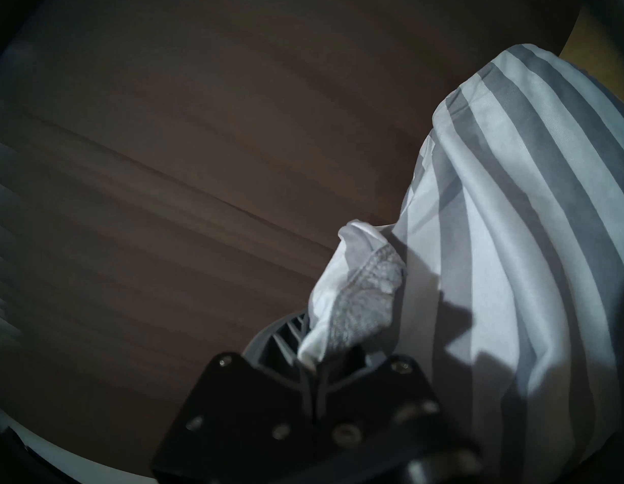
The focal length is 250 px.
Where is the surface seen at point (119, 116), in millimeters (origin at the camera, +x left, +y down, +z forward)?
(536, -349, 595)

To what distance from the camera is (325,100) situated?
64.0cm

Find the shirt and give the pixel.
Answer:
(503, 239)

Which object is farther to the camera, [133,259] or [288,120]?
[133,259]

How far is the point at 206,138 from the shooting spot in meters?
0.666

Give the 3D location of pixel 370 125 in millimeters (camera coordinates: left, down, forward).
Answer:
(-168, -335, 692)

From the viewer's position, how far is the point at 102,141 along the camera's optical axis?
624 millimetres

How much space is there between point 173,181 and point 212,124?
22.0 cm

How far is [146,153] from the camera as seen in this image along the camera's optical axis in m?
0.668

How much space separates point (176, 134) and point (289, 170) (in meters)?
0.334

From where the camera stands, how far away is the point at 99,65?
50.2 cm

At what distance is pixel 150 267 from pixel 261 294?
1.450 feet

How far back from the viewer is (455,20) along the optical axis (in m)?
0.521

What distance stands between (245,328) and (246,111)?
930 mm

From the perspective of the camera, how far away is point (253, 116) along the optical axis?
64.5 cm

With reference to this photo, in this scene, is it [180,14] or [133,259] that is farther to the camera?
[133,259]

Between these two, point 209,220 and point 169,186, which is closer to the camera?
point 169,186

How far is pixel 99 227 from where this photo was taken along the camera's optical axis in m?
0.772
